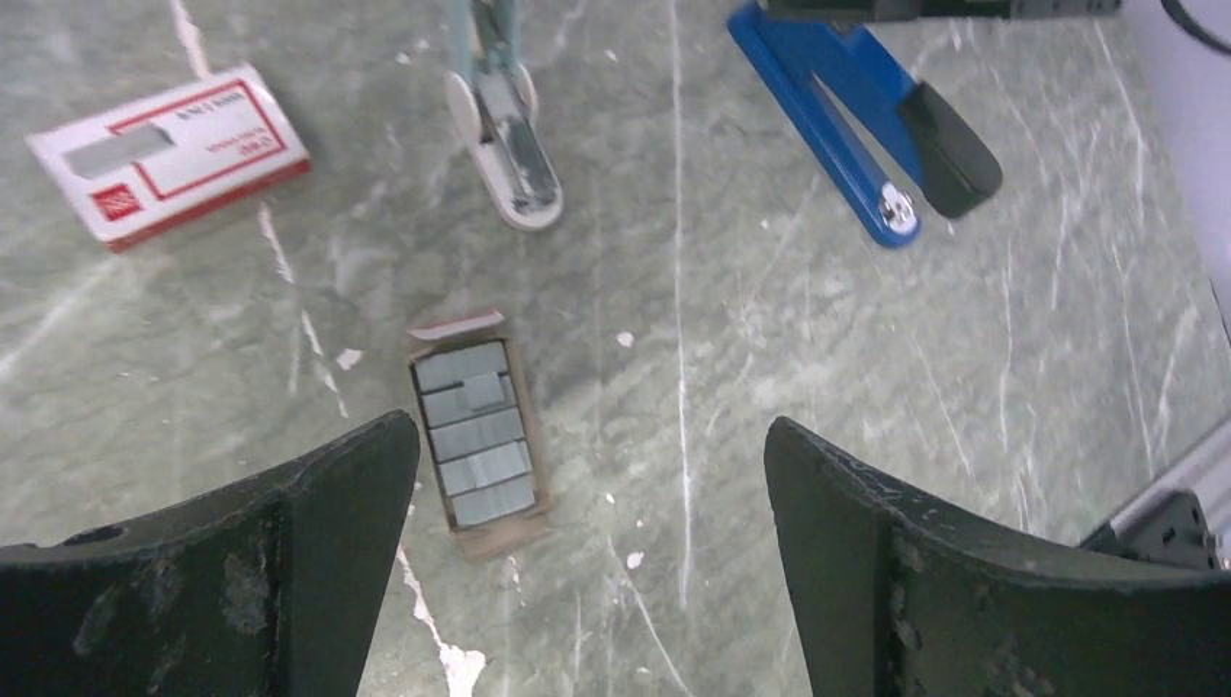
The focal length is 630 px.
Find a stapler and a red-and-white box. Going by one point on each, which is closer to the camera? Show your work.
Stapler: pixel (489, 86), depth ~ 23.8 cm
Red-and-white box: pixel (151, 163), depth ~ 19.9 cm
Depths: 19.9 < 23.8
Closer to the camera: red-and-white box
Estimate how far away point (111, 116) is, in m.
0.20
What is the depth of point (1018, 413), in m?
0.37
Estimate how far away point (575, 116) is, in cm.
27.7
